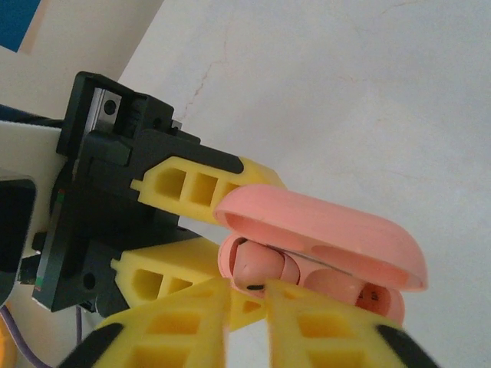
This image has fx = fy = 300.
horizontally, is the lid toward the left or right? Right.
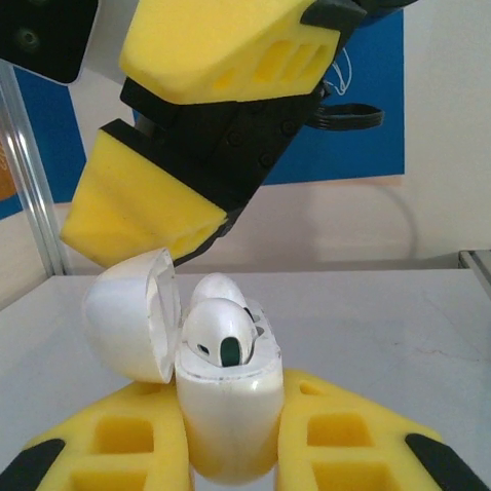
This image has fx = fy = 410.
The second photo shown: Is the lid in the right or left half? Left.
